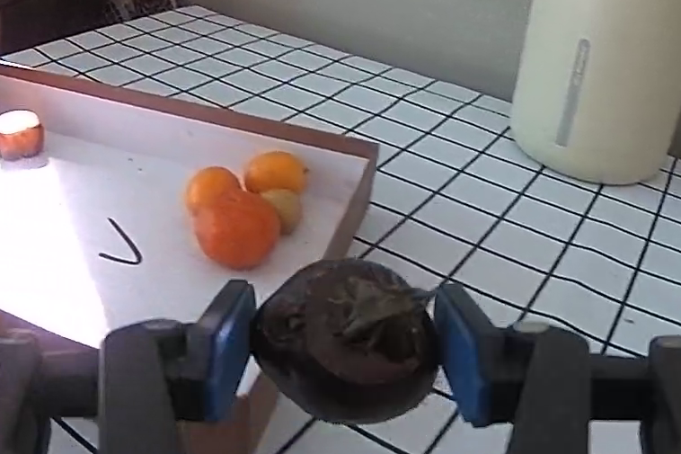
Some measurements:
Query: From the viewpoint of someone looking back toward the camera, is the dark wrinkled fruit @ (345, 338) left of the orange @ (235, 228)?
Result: Yes.
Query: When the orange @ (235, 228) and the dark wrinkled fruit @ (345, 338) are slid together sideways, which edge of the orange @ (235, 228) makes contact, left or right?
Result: Right.
